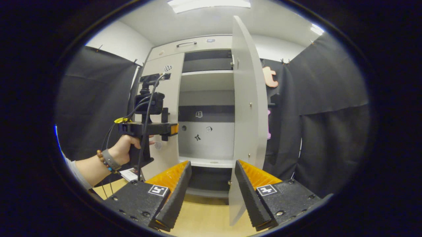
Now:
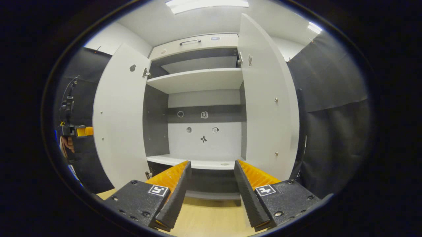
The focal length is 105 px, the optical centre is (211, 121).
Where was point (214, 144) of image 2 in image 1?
[208, 143]
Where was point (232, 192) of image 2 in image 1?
[222, 190]
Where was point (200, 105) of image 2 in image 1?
[195, 105]
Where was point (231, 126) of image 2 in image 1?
[224, 126]
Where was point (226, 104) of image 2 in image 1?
[219, 105]
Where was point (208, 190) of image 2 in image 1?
[199, 186]
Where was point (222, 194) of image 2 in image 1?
[212, 191]
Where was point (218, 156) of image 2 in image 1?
[210, 154]
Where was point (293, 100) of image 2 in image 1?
[263, 104]
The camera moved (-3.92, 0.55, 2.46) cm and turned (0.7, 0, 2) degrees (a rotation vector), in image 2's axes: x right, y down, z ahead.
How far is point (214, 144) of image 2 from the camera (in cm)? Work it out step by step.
Same point in image 1: (208, 143)
Lens distortion: too large to triangulate
Depth: about 65.9 cm
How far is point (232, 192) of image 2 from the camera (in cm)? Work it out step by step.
Same point in image 1: (222, 190)
Lens distortion: too large to triangulate
Depth: about 49.1 cm
